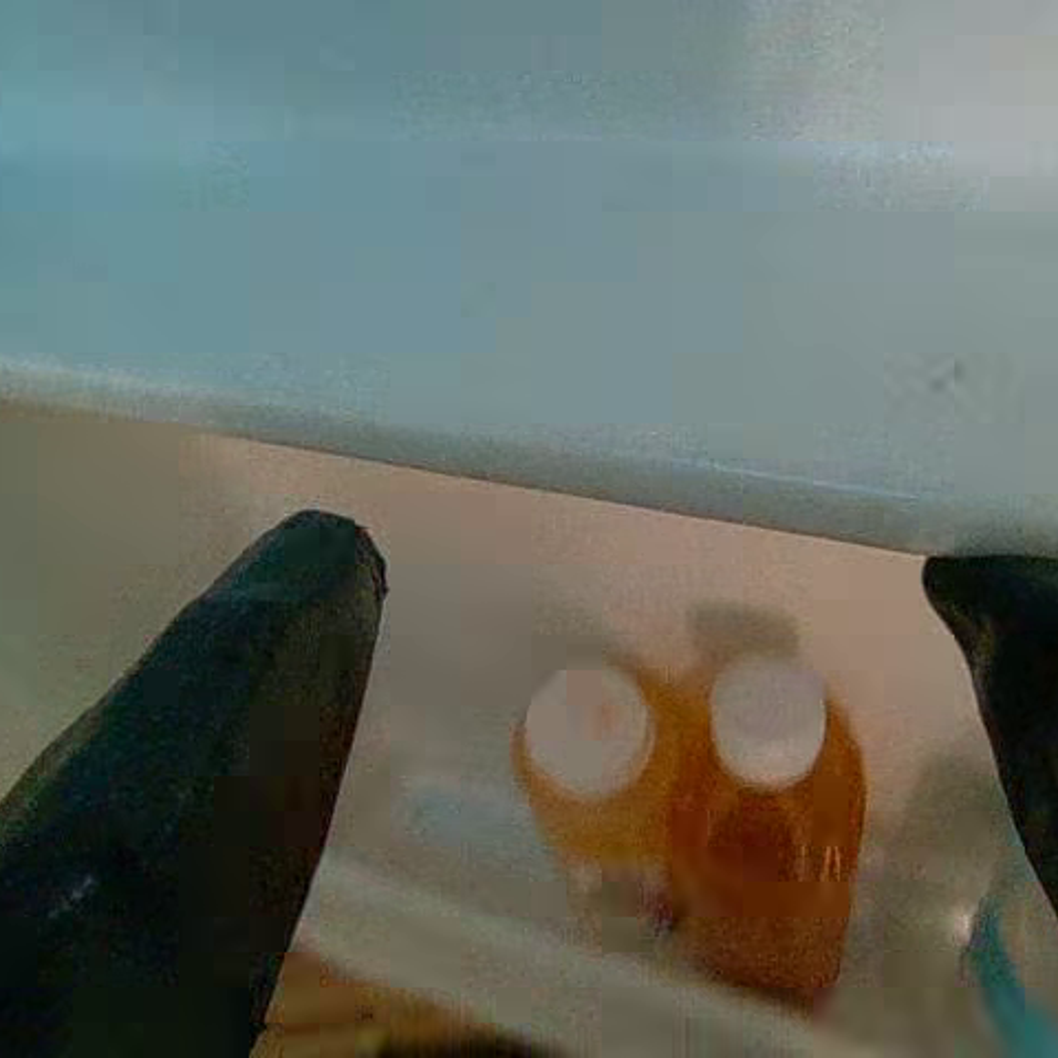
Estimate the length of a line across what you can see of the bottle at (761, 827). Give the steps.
Real size ≈ 4.8 cm
Edge pixels: (675, 814), (858, 842)
Size in the image = √((858 - 675)² + (842 - 814)²) = 185 px
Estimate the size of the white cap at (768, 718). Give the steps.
Real size ≈ 3.0 cm
Edge pixels: (768, 660), (768, 785)
Size in the image = 785 - 660 = 125 px
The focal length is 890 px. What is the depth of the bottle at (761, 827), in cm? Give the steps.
Depth = focal length · real size / size in the image = 890 · 4.8 / 185 = 23.1 cm
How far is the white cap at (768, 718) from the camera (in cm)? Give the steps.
Depth = focal length · real size / size in the image = 890 · 3.0 / 125 = 21.4 cm
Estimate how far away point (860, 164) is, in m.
0.13
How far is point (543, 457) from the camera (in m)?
0.10
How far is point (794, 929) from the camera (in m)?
0.24
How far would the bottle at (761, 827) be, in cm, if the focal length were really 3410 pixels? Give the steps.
Depth = focal length · real size / size in the image = 3410 · 4.8 / 185 = 88.5 cm
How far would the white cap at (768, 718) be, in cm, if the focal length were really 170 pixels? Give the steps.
Depth = focal length · real size / size in the image = 170 · 3.0 / 125 = 4.1 cm
